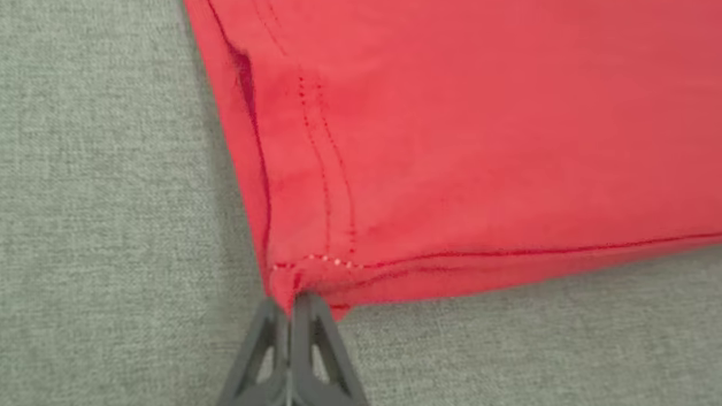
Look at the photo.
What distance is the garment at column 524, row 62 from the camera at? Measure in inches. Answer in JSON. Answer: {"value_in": 7.5}
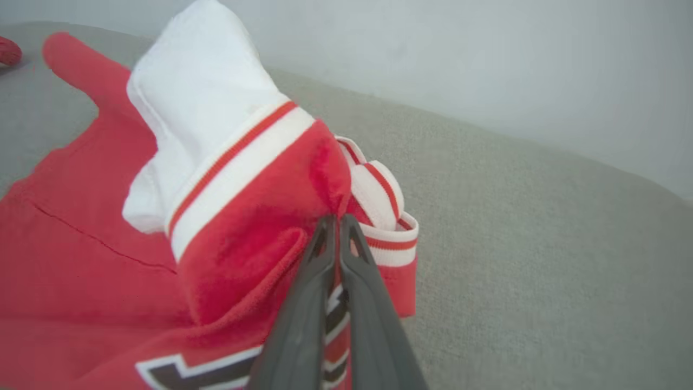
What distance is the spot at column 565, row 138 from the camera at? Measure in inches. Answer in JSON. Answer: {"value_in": 17.4}
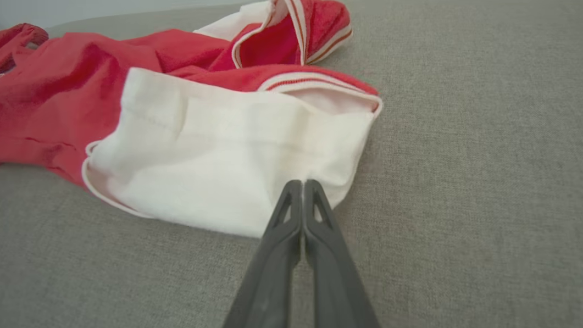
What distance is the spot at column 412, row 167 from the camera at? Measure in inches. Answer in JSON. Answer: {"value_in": 5.7}
